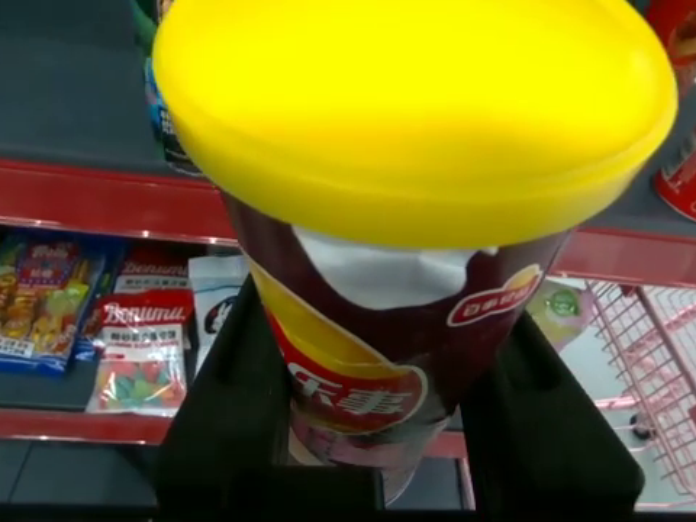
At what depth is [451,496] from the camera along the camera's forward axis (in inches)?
39.28

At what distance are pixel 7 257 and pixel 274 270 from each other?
780 millimetres

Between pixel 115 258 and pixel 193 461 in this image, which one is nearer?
pixel 193 461

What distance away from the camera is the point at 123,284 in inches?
27.47

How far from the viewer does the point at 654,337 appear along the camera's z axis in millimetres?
605

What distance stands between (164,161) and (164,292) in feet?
1.390

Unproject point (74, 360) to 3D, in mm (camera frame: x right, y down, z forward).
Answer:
(-367, 134, 624)

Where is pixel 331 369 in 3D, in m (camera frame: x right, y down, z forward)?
(-0.003, 0.017, 0.074)

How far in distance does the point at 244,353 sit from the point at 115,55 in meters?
0.379

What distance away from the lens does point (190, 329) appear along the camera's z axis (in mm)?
659

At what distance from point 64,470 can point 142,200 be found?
870mm

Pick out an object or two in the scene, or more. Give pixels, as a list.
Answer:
- held purple can (418, 116)

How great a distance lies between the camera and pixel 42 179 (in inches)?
11.09

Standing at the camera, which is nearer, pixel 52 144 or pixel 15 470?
pixel 52 144

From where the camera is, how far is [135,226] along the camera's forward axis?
29.9 centimetres

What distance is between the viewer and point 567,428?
7.6 cm

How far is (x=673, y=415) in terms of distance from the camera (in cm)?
58.7

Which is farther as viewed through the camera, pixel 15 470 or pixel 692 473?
pixel 15 470
